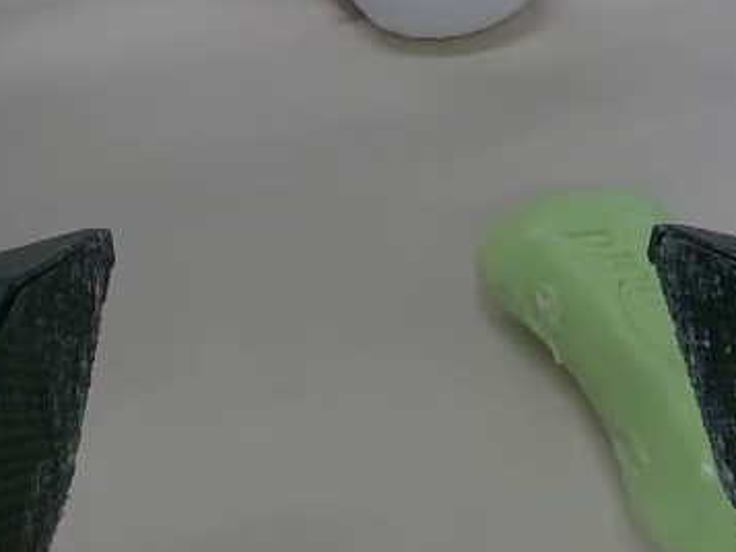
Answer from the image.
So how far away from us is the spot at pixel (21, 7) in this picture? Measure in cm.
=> around 27.0 cm
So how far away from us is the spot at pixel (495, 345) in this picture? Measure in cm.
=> around 18.3 cm
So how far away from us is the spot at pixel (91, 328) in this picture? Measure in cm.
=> around 9.6 cm
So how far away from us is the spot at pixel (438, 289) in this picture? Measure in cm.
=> around 19.2 cm
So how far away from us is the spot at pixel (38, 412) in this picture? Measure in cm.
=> around 7.7 cm
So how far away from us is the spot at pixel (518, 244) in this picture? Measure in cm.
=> around 17.5 cm
